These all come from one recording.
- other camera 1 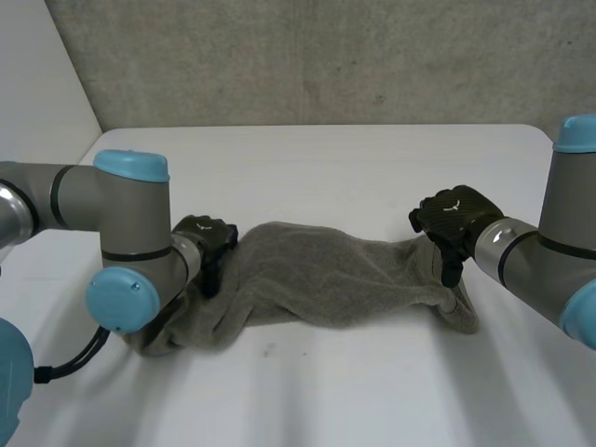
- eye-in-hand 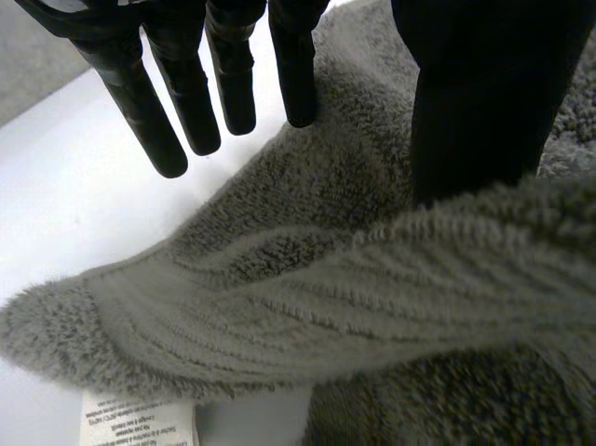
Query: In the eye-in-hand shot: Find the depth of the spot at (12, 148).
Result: 41.6 centimetres
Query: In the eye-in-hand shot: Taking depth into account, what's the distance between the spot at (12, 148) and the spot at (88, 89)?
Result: 11.3 centimetres
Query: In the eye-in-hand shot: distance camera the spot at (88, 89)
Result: 45.8 centimetres
